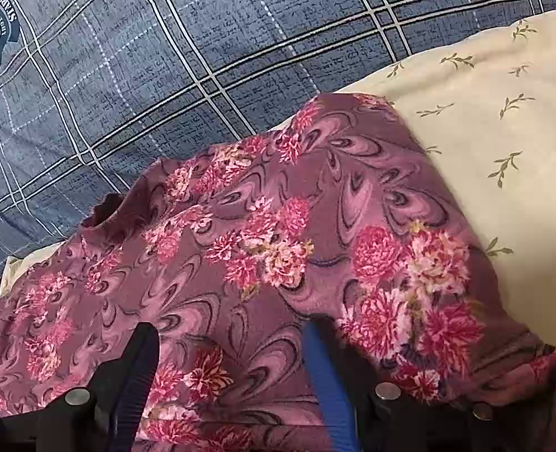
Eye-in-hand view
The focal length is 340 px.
The distance of the surface at 166,297 from the surface at 265,304 is about 5.6 cm.
Ranking the surface at 367,364 and the surface at 346,51 by depth, the farther comes out as the surface at 346,51.
Relative to the camera, the surface at 166,297 sits at a depth of 15.1 cm.
For the surface at 70,419 versus the surface at 265,304, closer to the camera is the surface at 70,419.
The distance separating the surface at 70,419 and the surface at 31,22 is roughly 35.9 cm.
Between the surface at 469,217 and the surface at 31,22, the one lying at greater depth is the surface at 31,22.
The direct distance between the surface at 346,51 and the surface at 469,217 works out to 15.6 cm.
